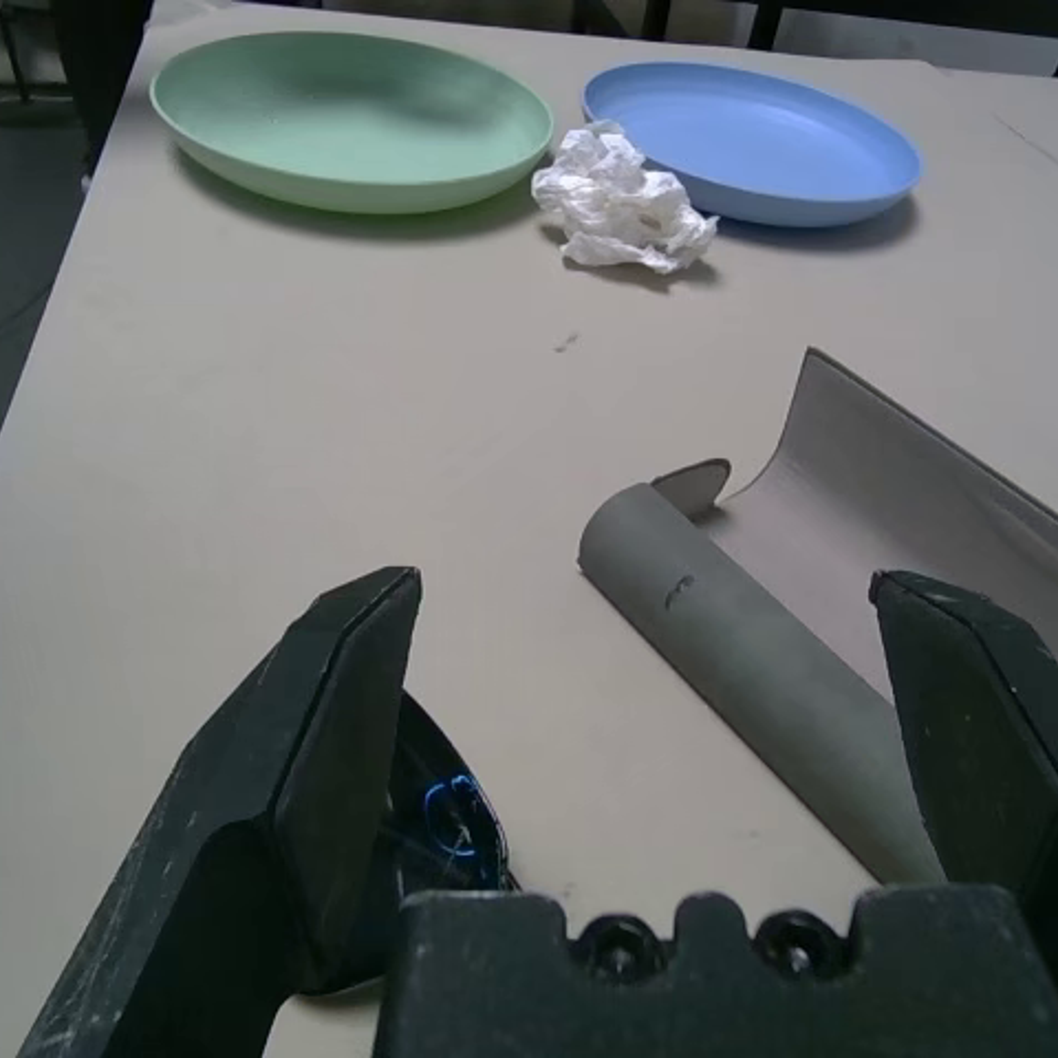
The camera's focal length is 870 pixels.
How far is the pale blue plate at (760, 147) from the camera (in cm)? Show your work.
Actual size ≈ 17.9 cm
Edge pixels: (589, 115), (918, 178)
Size in pixels = √((918 − 589)² + (178 − 115)²) = 335 px
Distance = focal length × actual size / size in pixels = 870 × 17.9 / 335 = 46.5 cm
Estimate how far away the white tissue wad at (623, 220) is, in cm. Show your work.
Actual size ≈ 7.3 cm
Edge pixels: (556, 158), (678, 270)
Size in pixels = √((678 − 556)² + (270 − 158)²) = 166 px
Distance = focal length × actual size / size in pixels = 870 × 7.3 / 166 = 38.3 cm
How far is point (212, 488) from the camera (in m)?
0.249
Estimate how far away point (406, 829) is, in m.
0.177
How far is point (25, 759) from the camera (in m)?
0.183
